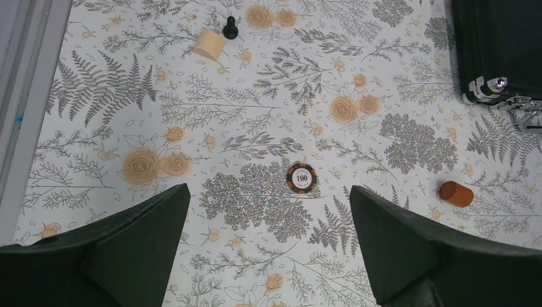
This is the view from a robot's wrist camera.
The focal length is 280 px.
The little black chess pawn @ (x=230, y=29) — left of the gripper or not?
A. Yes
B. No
A. Yes

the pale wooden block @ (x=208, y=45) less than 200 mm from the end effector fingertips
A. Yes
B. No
B. No

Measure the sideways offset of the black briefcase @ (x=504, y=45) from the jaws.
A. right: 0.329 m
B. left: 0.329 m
A. right: 0.329 m

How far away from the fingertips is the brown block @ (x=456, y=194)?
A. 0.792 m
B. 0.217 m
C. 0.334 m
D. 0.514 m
C. 0.334 m

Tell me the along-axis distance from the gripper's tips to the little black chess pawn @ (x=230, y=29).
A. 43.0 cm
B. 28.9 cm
B. 28.9 cm

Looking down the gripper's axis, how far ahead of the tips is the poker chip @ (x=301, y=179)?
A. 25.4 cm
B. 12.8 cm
B. 12.8 cm

